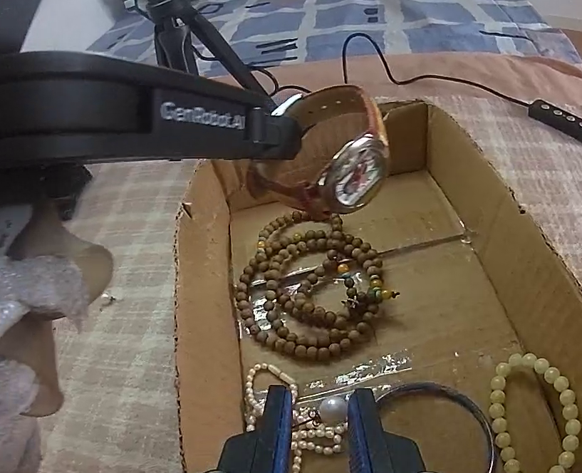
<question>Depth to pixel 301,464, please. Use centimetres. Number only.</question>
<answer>18.8</answer>
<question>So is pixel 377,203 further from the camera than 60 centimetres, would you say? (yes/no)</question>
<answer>no</answer>
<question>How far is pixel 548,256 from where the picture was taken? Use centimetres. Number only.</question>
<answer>18.2</answer>
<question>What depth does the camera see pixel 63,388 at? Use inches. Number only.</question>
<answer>10.2</answer>
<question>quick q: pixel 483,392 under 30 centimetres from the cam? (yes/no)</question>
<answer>yes</answer>
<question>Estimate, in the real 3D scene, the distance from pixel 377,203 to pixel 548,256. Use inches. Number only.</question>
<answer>5.5</answer>
